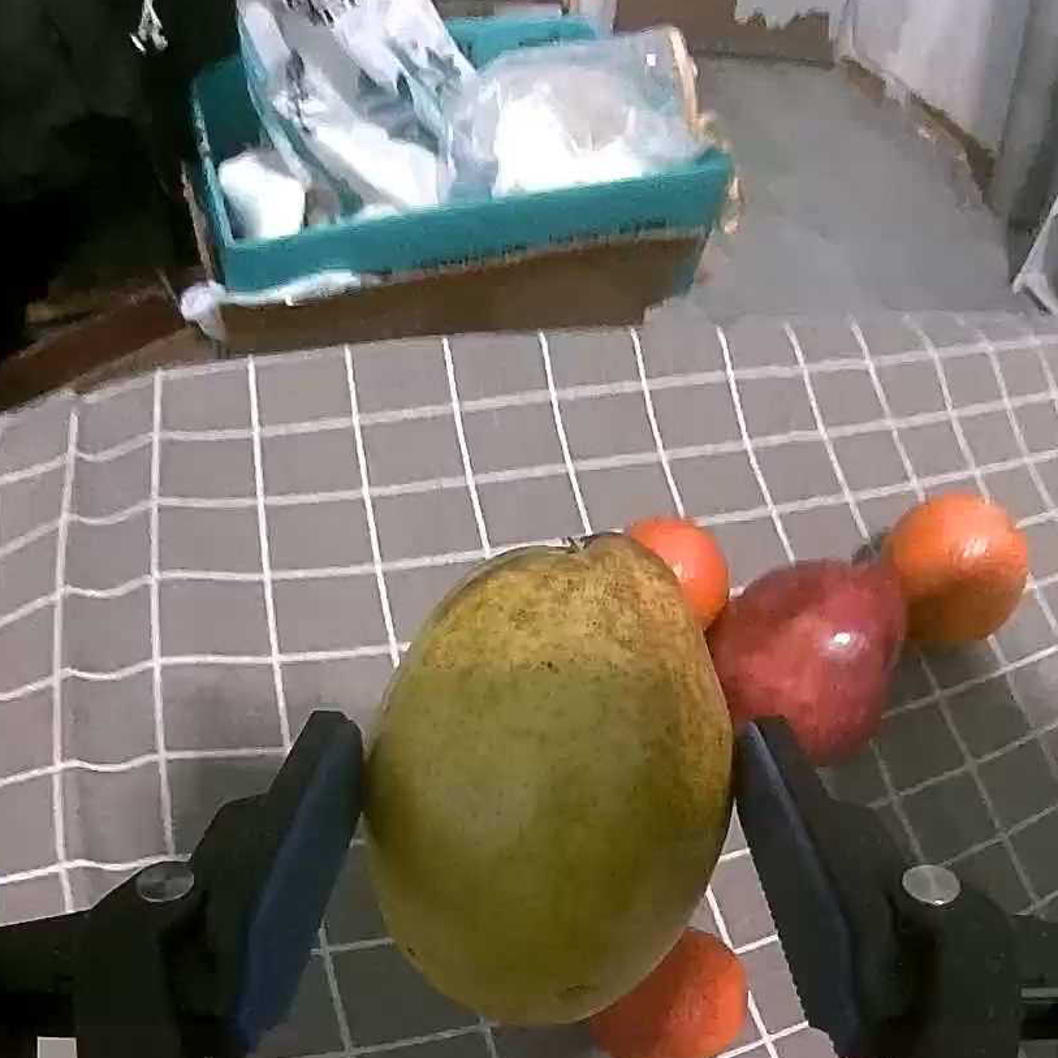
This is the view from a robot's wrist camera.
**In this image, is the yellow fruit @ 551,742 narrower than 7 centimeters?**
yes

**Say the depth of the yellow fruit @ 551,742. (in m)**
About 0.093 meters.

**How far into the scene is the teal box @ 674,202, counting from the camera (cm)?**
That's 51.4 centimeters.

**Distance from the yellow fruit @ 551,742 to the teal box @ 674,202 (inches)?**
Somewhere around 19.5 inches.

